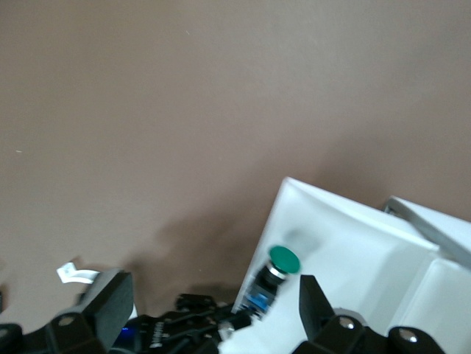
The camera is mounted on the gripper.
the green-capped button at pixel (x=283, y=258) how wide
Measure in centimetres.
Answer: 3.8 centimetres or so.
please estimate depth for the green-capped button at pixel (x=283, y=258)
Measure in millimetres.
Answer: I'd estimate 324 millimetres.
